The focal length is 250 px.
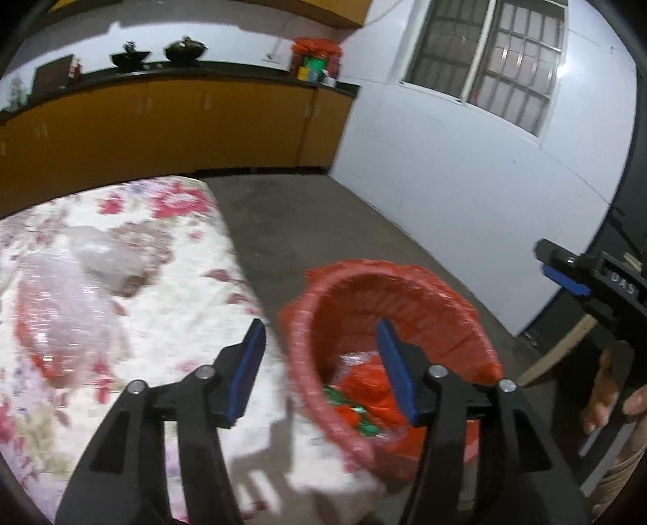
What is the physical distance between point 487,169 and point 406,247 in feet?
2.305

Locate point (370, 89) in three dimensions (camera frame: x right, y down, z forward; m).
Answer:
(0.377, -1.350, 1.549)

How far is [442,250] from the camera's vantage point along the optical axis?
1419 millimetres

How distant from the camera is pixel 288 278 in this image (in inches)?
40.37

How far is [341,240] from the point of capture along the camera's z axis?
1.354m

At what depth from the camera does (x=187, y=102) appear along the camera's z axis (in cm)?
109.3

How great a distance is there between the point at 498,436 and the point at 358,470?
5.90 inches

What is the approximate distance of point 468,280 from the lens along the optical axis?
4.266 ft

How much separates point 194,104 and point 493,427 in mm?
1699

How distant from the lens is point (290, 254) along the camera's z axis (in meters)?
1.147

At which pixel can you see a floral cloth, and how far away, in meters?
[134, 259], 0.235 meters

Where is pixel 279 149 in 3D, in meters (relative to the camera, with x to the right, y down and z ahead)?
(-0.317, -0.856, 1.697)

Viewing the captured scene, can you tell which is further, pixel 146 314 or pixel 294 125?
pixel 294 125

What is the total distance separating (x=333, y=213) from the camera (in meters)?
1.578

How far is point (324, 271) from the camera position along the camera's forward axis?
12.84 inches

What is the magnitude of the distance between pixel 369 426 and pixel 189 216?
1.388 feet

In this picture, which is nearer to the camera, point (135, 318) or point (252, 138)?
point (135, 318)

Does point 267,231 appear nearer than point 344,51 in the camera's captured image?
Yes

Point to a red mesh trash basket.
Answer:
(388, 307)
